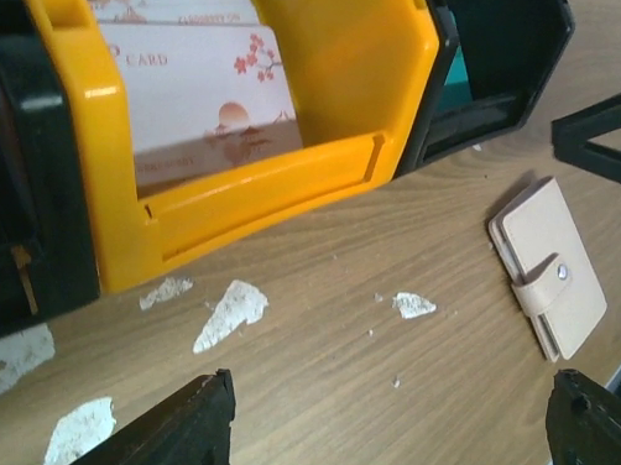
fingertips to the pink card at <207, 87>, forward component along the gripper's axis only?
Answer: Estimated 11.7 cm.
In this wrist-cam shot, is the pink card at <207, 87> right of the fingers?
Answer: No
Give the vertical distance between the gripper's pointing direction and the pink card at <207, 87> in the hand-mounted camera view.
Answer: Estimate: 4.2 cm up.
